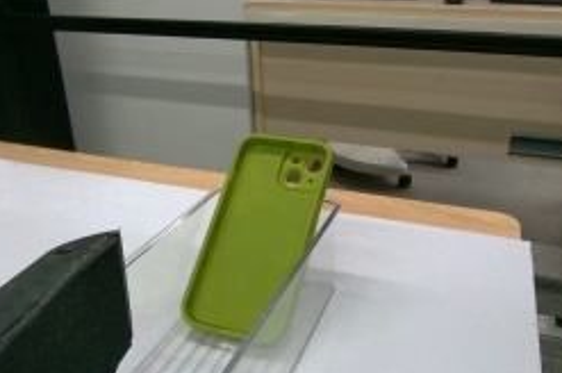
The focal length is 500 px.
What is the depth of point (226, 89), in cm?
161.9
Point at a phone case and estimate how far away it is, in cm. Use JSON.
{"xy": [271, 196], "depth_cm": 36.4}
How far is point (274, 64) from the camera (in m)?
1.56
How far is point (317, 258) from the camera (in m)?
0.31
